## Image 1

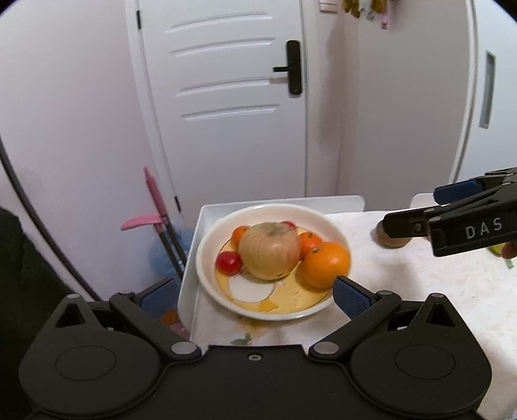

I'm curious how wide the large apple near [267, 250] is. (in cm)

7.4 centimeters.

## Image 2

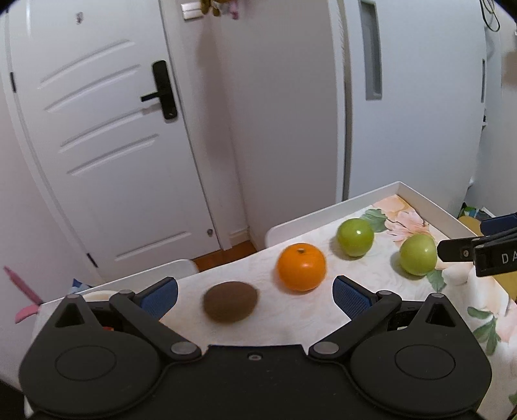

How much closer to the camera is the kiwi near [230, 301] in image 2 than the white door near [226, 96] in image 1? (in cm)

76.8 centimeters.

